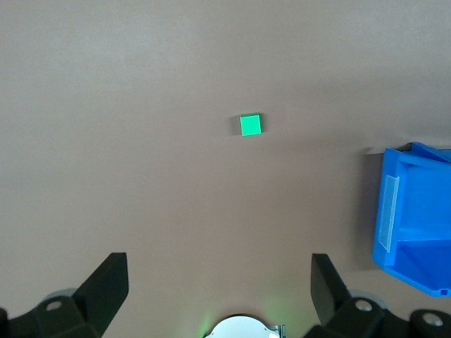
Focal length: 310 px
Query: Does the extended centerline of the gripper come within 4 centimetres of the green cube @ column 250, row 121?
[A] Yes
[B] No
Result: [B] No
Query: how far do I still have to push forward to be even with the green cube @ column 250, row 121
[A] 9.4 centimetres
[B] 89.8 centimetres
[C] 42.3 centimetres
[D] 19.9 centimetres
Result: [C] 42.3 centimetres
